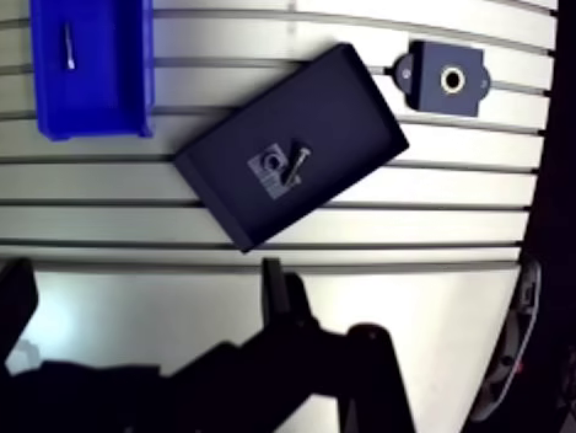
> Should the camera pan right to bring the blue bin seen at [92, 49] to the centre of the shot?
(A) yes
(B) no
B
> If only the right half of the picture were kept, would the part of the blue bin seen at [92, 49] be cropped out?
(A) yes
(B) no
A
